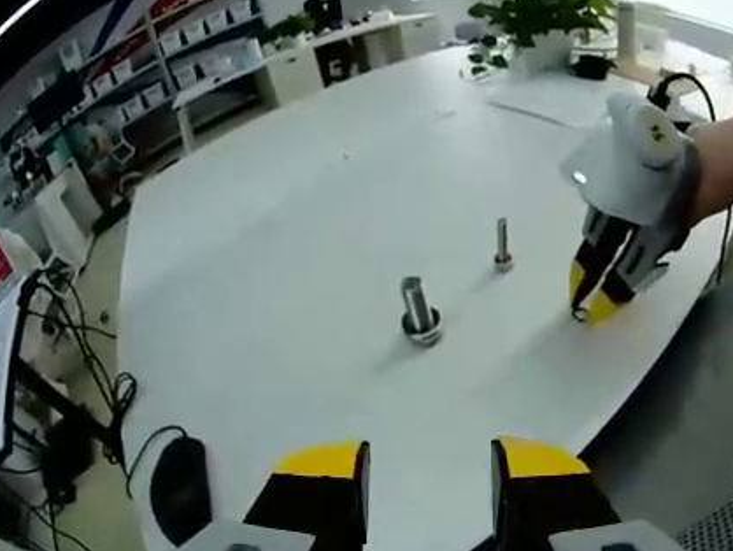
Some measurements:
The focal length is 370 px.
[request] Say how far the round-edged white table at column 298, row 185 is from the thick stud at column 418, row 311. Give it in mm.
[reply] 410mm.
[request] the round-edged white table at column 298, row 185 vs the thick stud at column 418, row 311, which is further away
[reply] The round-edged white table.
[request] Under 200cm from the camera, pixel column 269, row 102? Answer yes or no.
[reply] No.
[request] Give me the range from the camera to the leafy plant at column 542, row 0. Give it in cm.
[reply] 68.3cm.
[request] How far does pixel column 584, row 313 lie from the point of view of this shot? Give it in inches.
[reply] 11.8in.
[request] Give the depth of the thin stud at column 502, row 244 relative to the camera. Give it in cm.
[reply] 35.3cm.
